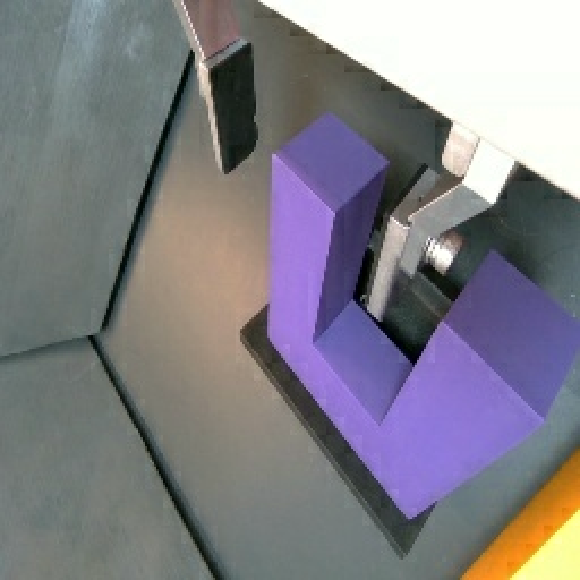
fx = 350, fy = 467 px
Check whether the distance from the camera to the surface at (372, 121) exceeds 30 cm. no
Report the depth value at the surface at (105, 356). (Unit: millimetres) ~347 mm
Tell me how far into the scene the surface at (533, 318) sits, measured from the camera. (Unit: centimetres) ~9.8 cm
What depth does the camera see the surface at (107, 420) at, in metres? ~0.317 m
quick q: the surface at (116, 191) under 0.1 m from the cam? no
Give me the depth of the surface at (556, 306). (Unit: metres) ~0.100 m
